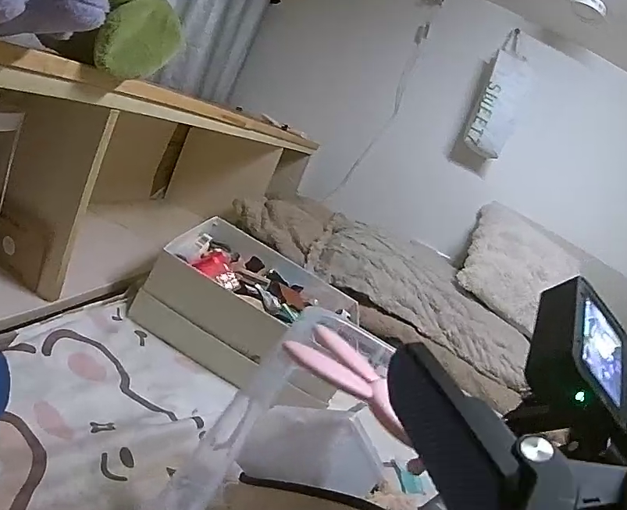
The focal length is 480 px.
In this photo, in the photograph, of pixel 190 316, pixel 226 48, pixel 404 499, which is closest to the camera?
pixel 404 499

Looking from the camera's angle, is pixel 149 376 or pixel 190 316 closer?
pixel 149 376

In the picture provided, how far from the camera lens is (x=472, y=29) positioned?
4.282 feet

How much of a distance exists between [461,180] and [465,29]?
18.02 inches

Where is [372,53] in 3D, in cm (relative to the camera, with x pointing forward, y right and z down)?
(138.5, 20.3, -60.5)

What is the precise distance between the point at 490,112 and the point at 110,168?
101.0cm

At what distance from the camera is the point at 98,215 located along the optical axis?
0.86 meters

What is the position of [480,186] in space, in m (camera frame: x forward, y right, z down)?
(1.387, 0.514, -0.193)

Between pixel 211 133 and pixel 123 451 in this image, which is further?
pixel 211 133

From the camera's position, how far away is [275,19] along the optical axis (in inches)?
55.92

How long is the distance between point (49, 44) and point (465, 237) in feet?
4.18

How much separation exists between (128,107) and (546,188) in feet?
4.15

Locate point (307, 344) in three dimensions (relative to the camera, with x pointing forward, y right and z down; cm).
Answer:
(37.2, -0.3, 7.0)

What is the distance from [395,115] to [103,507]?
131.1 centimetres

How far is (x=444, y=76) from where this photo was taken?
1.35 m

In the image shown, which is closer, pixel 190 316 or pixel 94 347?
pixel 94 347

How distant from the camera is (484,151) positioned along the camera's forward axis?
129.1cm

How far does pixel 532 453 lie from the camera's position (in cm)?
8.1

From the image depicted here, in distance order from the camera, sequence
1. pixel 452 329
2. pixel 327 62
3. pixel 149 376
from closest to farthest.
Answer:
pixel 149 376
pixel 452 329
pixel 327 62

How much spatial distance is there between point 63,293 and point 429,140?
1149 millimetres

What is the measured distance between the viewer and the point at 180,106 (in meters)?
0.59

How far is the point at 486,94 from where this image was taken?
124.1cm

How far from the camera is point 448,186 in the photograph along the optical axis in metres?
1.41
